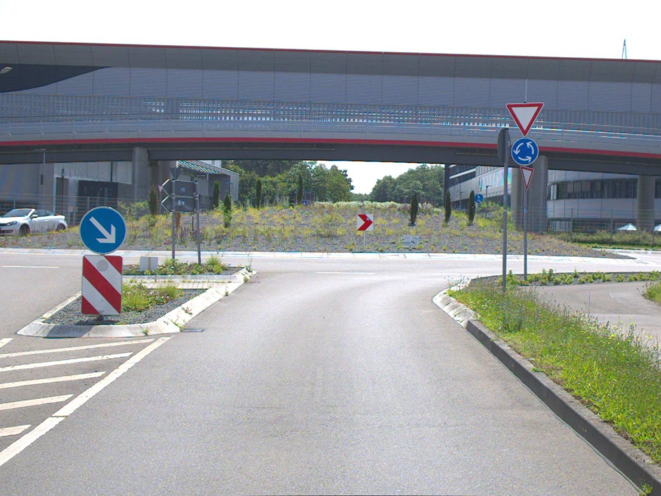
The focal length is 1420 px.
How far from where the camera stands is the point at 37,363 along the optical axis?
14123 millimetres

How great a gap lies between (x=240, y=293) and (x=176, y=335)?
27.5ft

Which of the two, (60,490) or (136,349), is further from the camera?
(136,349)

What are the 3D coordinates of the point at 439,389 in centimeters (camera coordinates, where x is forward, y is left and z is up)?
(1253, -97, -124)

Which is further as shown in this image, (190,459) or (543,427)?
(543,427)

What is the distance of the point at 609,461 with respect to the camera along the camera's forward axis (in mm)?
8898

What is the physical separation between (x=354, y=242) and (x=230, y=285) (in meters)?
17.2

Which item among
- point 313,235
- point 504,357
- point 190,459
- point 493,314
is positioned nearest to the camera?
point 190,459

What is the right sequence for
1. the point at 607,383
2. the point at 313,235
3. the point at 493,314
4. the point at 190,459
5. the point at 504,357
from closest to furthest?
1. the point at 190,459
2. the point at 607,383
3. the point at 504,357
4. the point at 493,314
5. the point at 313,235

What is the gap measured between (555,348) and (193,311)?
7102 millimetres

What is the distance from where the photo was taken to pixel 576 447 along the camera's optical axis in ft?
30.9

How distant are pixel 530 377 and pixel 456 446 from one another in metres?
3.89

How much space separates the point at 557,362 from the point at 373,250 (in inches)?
1153

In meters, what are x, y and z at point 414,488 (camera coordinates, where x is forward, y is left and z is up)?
(7.86, -0.47, -1.33)

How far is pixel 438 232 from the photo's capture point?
161 feet

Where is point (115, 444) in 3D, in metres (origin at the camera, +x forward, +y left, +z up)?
(9.28, 1.40, -1.28)

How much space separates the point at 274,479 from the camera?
812cm

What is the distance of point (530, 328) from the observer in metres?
16.5

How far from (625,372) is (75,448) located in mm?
4581

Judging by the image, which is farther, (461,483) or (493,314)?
(493,314)

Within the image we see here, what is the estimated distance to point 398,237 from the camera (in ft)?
153

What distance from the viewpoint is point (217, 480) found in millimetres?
8075

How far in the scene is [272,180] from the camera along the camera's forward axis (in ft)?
203
